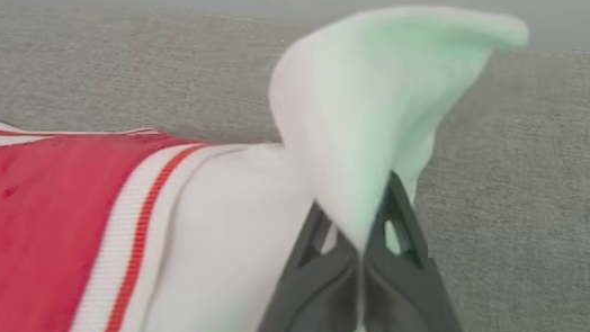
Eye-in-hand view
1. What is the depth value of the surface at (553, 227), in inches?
I'd estimate 8.4 inches.
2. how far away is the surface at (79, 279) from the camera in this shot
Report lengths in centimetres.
Somewhere near 19.9 centimetres.
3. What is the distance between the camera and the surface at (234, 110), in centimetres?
26.1 centimetres from the camera.
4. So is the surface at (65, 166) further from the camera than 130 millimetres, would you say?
Yes
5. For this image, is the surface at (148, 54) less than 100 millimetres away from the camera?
No
